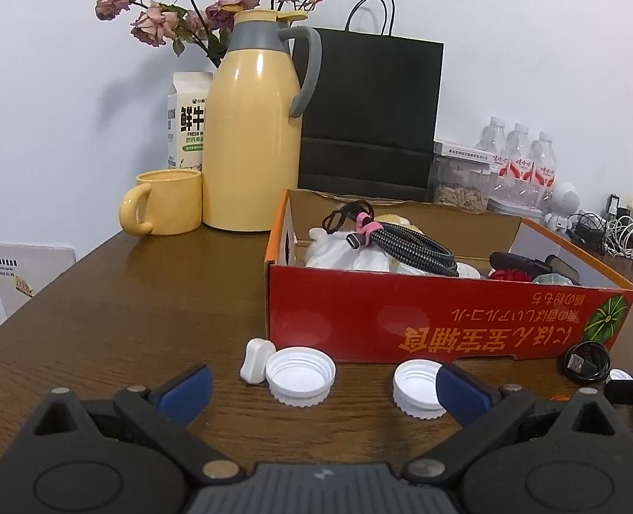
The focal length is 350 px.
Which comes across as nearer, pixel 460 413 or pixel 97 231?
pixel 460 413

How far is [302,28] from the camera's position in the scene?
0.379 m

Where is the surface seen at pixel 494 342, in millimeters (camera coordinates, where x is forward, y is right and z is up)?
(225, 129, -60)

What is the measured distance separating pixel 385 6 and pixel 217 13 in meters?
0.348

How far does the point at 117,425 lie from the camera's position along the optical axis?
7.7 cm

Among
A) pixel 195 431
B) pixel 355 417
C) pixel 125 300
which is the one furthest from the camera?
pixel 125 300

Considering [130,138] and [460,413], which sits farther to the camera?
[130,138]

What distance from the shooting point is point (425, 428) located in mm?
177

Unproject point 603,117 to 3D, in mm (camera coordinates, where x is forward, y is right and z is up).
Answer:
(600, 700, 363)

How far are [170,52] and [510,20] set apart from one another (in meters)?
0.724

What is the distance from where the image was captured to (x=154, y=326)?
251mm

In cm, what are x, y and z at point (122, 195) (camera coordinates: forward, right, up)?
(71.3, -44.6, 14.6)

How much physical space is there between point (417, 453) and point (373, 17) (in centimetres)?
71.3

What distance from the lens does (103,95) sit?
0.628 meters

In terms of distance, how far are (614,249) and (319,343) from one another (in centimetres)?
81.7

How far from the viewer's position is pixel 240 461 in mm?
149

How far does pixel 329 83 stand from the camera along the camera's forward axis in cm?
53.8

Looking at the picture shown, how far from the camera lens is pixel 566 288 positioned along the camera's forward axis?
20.9 centimetres

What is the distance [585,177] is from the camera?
66.1cm

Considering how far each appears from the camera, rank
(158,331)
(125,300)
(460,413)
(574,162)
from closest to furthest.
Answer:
1. (460,413)
2. (158,331)
3. (125,300)
4. (574,162)

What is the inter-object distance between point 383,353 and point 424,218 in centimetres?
24.6

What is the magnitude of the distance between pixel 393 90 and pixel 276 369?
50.3 centimetres
